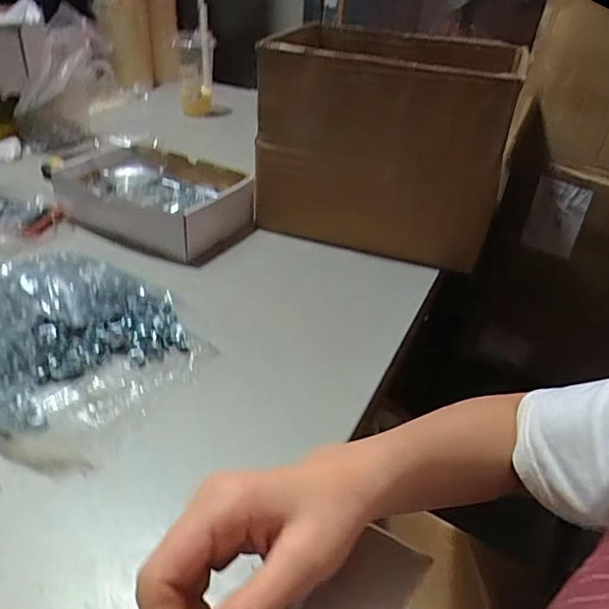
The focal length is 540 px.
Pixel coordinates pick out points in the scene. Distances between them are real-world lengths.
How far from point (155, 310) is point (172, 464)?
17.8 cm

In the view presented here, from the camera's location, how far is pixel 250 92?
1.444m

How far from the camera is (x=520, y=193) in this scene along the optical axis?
2.499 feet

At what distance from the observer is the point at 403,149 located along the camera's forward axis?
685 mm

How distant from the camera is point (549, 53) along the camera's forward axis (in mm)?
727

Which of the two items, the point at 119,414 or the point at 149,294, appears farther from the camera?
the point at 149,294

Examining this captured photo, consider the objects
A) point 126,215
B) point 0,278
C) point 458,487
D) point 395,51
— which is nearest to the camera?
point 458,487

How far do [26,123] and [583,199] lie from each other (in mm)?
921

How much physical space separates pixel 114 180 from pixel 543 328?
69.1 centimetres

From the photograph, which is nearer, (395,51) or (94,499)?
(94,499)

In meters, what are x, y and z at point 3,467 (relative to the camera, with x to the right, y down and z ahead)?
(-0.231, 0.125, 0.413)

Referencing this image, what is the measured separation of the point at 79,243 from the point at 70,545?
1.413 feet

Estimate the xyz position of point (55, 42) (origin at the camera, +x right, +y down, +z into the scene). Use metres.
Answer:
(-0.485, -0.510, 1.047)

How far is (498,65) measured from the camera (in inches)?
29.57

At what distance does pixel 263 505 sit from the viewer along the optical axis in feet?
0.827

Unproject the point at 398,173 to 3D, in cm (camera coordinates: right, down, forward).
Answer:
(12.6, -17.4, 71.7)

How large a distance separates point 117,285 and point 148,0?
3.387 ft

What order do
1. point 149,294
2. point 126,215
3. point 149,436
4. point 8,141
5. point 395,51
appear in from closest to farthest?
1. point 149,436
2. point 149,294
3. point 126,215
4. point 395,51
5. point 8,141

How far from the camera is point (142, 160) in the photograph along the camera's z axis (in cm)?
80.0

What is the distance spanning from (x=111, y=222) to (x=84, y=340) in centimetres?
24.3

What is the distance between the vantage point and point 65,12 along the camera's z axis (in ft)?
3.399

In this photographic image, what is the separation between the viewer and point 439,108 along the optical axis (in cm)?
64.0

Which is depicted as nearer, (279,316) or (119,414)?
(119,414)
